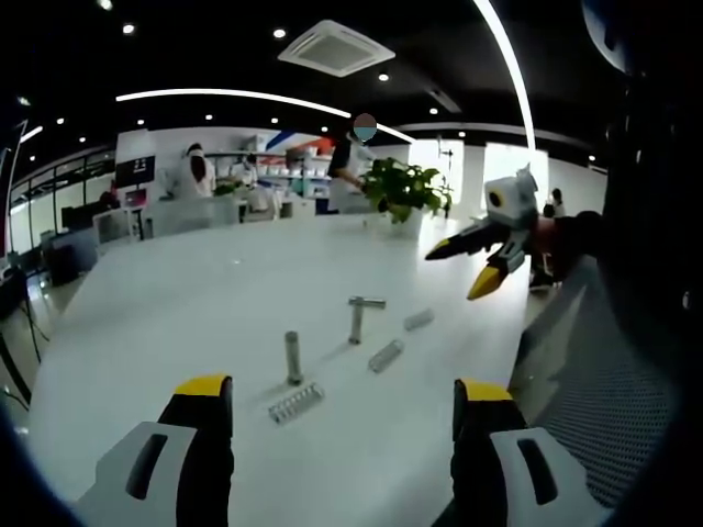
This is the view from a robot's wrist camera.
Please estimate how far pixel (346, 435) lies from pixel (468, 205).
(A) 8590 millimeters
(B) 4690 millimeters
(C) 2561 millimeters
(B) 4690 millimeters
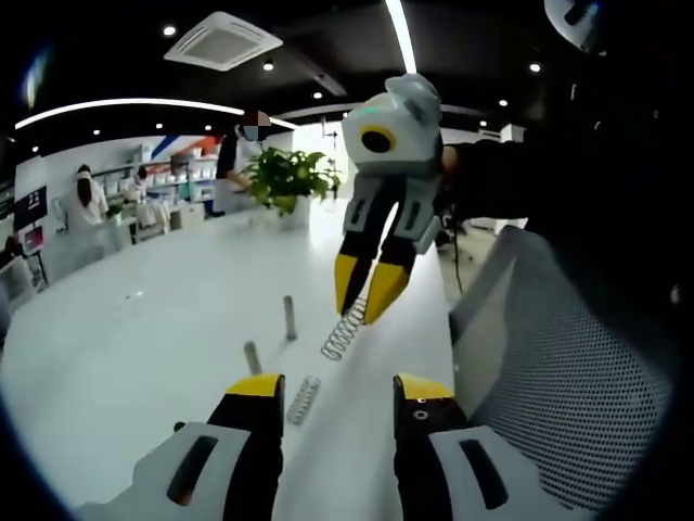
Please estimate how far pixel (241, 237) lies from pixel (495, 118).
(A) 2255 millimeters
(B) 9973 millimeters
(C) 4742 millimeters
(C) 4742 millimeters
